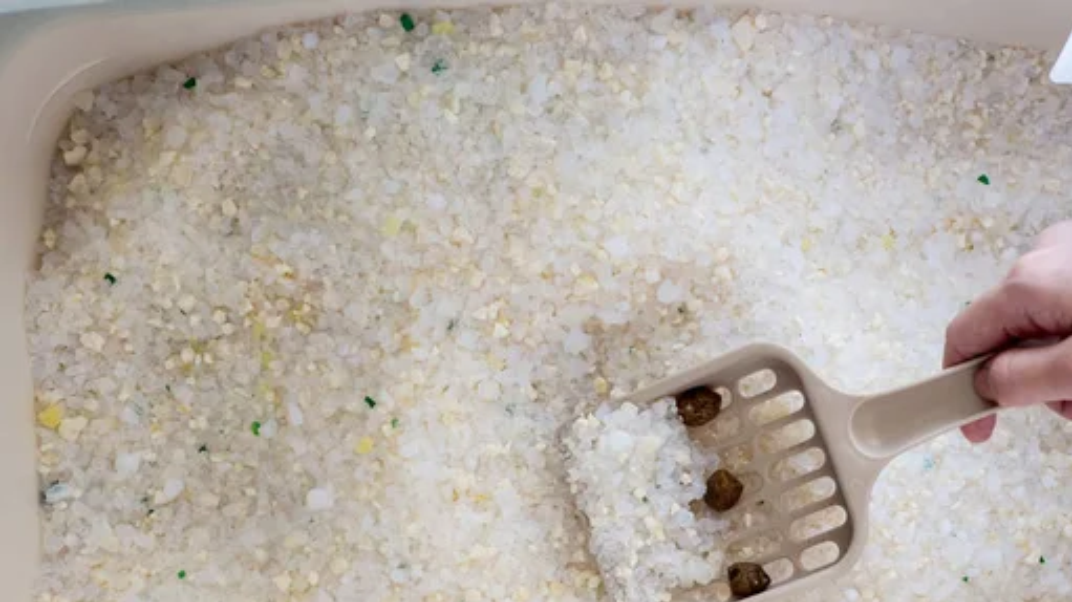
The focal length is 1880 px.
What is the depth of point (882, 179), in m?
0.94
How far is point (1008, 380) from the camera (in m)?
0.79
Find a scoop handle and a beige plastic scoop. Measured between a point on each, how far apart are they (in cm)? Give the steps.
Scoop handle: at (917, 412), depth ≈ 83.2 cm
Beige plastic scoop: at (804, 466), depth ≈ 91.6 cm
Offset across the image ≈ 4.9 cm
Depth offset = 91.6 - 83.2 = 8.4 cm
Straight-line distance = √(offset across the image² + depth offset²) = √(4.9² + 8.4²) = 9.7 cm
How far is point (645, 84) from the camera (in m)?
0.93
